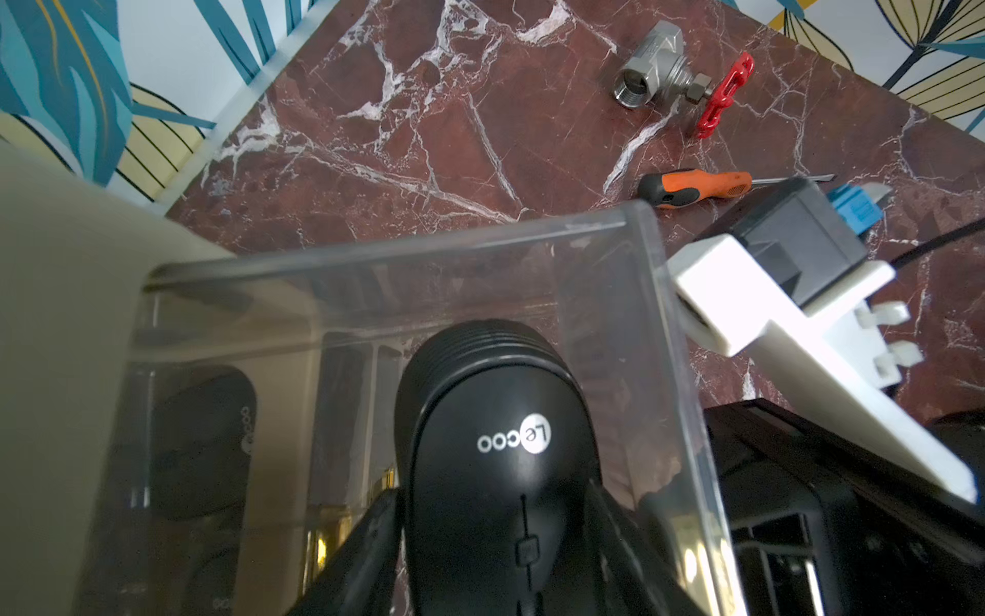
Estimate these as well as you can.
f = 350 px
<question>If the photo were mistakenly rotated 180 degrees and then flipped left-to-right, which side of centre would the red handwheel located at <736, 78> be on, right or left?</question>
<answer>right</answer>
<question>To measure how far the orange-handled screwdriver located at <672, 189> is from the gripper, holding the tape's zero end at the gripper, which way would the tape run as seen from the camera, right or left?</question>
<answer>right</answer>
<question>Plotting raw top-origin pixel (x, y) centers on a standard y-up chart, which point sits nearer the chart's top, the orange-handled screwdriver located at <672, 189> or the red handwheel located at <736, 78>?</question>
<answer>the orange-handled screwdriver</answer>
